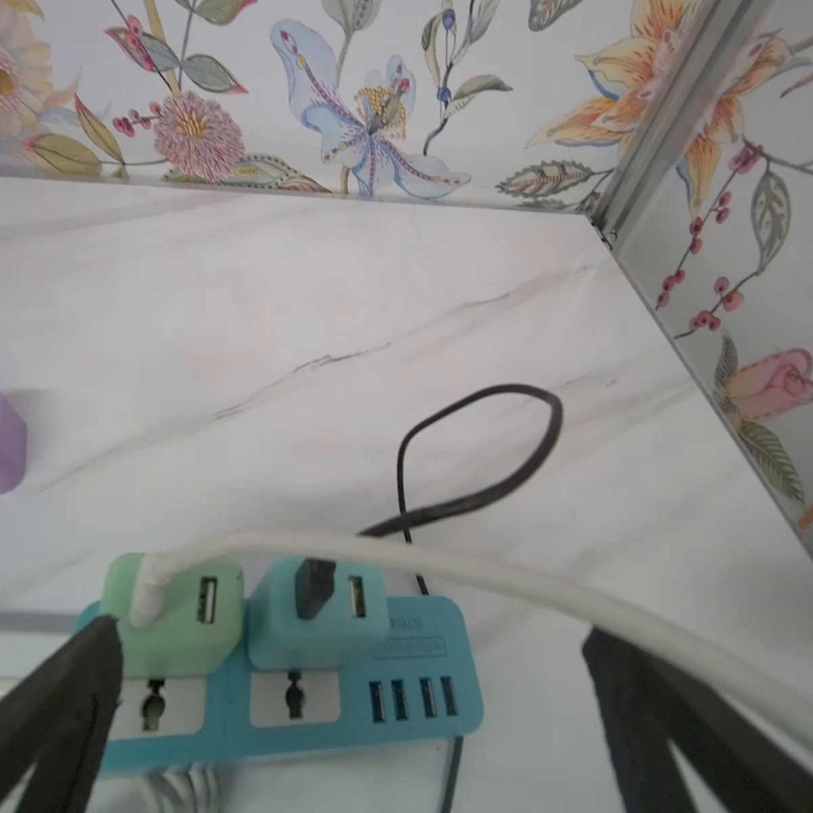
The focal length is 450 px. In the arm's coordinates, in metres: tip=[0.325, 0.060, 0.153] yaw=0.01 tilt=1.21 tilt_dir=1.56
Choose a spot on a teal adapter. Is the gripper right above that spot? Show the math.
Teal adapter: at (318, 628)
Spot straight below the gripper: (326, 726)
Error right in the image ≈ -0.005 m
Error up in the image ≈ 0.019 m
Image right, in the arm's axes = (cos(yaw), sin(yaw)) = (cos(0.01), sin(0.01)) = (1.000, 0.010)
Image up, in the arm's axes = (-sin(yaw), cos(yaw)) = (-0.010, 1.000)
Move = error right × image right + error up × image up = -0.005 × (1.000, 0.010) + 0.019 × (-0.010, 1.000) = (-0.005, 0.019) m
Goal = tip + move = (0.325, 0.060) + (-0.005, 0.019) = (0.320, 0.079) m
Length of the move = √((-0.005)² + 0.019²) = 0.01965 m
Lined up (within 0.02 m)? 0.01965 < 0.02, so yes
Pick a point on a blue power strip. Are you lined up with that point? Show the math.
Blue power strip: at (410, 702)
Spot straight below the gripper: (326, 726)
Error right in the image ≈ 0.031 m
Error up in the image ≈ 0.008 m
Image right, in the arm's axes = (cos(yaw), sin(yaw)) = (cos(0.01), sin(0.01)) = (1.000, 0.010)
Image up, in the arm's axes = (-sin(yaw), cos(yaw)) = (-0.010, 1.000)
Move = error right × image right + error up × image up = 0.031 × (1.000, 0.010) + 0.008 × (-0.010, 1.000) = (0.031, 0.008) m
Goal = tip + move = (0.325, 0.060) + (0.031, 0.008) = (0.356, 0.068) m
Length of the move = √(0.031² + 0.008²) = 0.032 m
Lined up (within 0.02 m)? 0.032 ≥ 0.02, so no
